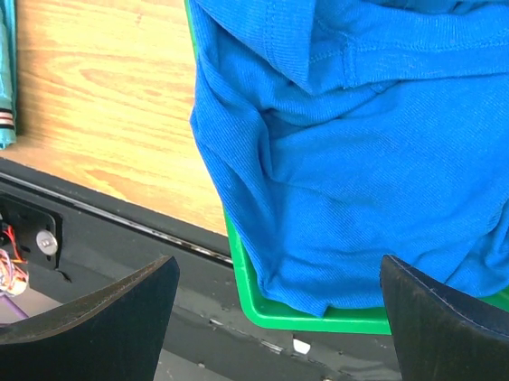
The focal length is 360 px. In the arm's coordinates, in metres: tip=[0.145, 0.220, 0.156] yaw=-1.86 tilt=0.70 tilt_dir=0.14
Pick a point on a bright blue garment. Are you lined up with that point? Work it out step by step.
Bright blue garment: at (362, 153)
Spot straight below the gripper: (333, 212)
Offset right in the picture ≈ 0.020 m
Offset up in the picture ≈ 0.040 m
Picture right, in the arm's axes = (cos(yaw), sin(yaw)) = (cos(-1.86), sin(-1.86)) = (-0.285, -0.958)
Picture up, in the arm's axes = (-sin(yaw), cos(yaw)) = (0.958, -0.285)
Move = offset right × picture right + offset up × picture up = 0.020 × (-0.285, -0.958) + 0.040 × (0.958, -0.285) = (0.033, -0.031) m
New position = tip + move = (0.145, 0.220) + (0.033, -0.031) = (0.178, 0.189) m
Distance to move = √(0.033² + (-0.031)²) = 0.045 m
Lined up (within 0.02 m)? 0.045 ≥ 0.02, so no
